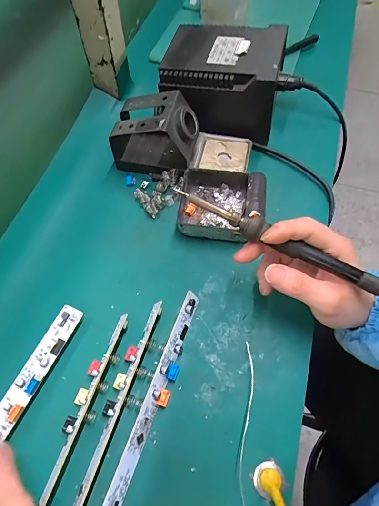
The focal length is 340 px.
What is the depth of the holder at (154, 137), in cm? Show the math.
Edges: (111, 133), (199, 133)
Physical span ≈ 10.6 cm
Span in pixels = 199 - 111 = 88 px
Depth = focal length · physical span / span in pixels = 340 · 10.6 / 88 = 41.0 cm
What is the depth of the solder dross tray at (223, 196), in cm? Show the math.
Edges: (178, 205), (266, 205)
Physical span ≈ 9.7 cm
Span in pixels = 266 - 178 = 88 px
Depth = focal length · physical span / span in pixels = 340 · 9.7 / 88 = 37.5 cm
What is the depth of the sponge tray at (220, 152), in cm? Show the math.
Edges: (194, 149), (249, 158)
Physical span ≈ 7.1 cm
Span in pixels = √((249 - 194)² + (158 - 149)²) = 56 px
Depth = focal length · physical span / span in pixels = 340 · 7.1 / 56 = 43.1 cm
